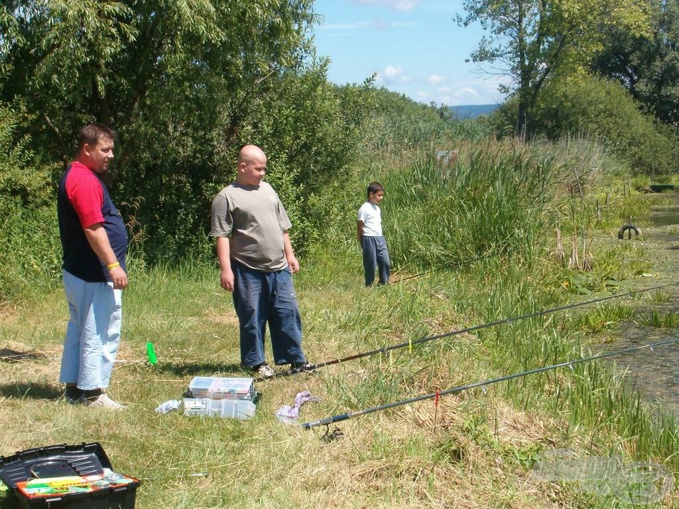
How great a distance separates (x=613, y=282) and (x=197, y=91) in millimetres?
6647

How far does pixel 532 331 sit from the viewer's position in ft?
25.9

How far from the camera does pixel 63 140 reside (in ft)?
35.2

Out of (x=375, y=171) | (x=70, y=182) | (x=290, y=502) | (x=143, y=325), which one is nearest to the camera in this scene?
(x=290, y=502)

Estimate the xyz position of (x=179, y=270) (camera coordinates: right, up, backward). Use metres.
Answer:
(-2.12, -0.21, -10.38)

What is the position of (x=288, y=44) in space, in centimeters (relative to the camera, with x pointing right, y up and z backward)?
(-78, 319, -1187)

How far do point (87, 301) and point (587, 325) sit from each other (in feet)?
20.8

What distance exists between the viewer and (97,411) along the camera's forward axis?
4867mm

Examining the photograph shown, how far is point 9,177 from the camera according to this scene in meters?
9.00

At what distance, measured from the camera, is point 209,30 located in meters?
10.0

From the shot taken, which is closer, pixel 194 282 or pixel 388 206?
pixel 194 282

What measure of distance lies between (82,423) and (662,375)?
546 centimetres

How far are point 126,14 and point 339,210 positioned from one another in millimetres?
5067

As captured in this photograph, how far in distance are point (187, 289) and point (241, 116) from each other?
3.87 meters

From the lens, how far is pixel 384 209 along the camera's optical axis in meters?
13.2

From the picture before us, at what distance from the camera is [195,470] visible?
422 centimetres

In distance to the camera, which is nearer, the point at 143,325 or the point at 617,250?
the point at 143,325

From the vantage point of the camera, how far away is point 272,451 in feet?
14.6

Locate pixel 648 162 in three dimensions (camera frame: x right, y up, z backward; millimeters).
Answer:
(13345, 3962, -33781)

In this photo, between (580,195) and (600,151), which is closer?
(580,195)

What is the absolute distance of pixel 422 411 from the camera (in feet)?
16.6

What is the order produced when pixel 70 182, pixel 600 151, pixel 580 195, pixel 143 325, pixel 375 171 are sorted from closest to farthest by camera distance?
1. pixel 70 182
2. pixel 143 325
3. pixel 580 195
4. pixel 375 171
5. pixel 600 151

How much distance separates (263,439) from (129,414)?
924mm
